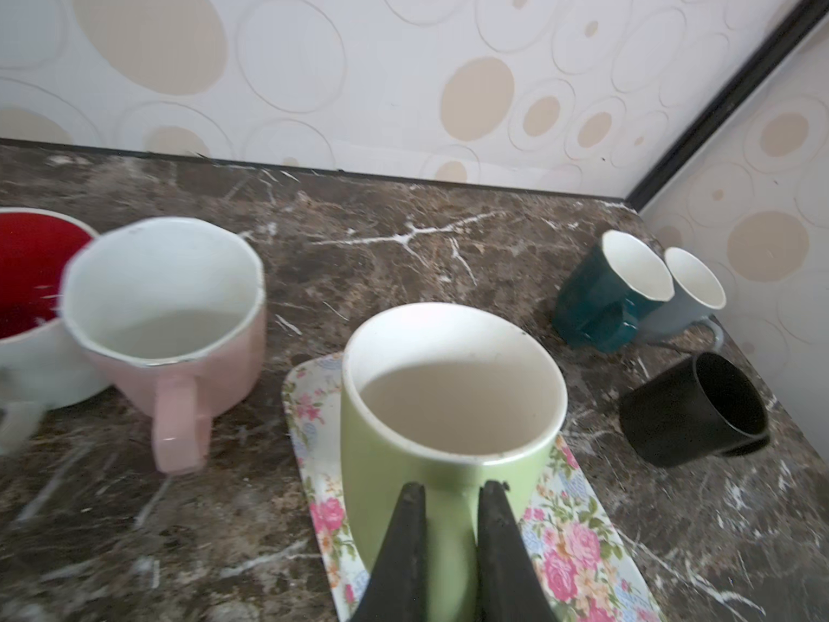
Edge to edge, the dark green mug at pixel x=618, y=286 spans 0.078 m.
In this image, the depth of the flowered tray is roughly 0.283 m.
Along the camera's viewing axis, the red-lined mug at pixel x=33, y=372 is 0.189 m out.
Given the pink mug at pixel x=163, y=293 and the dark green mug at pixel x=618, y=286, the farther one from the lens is the dark green mug.
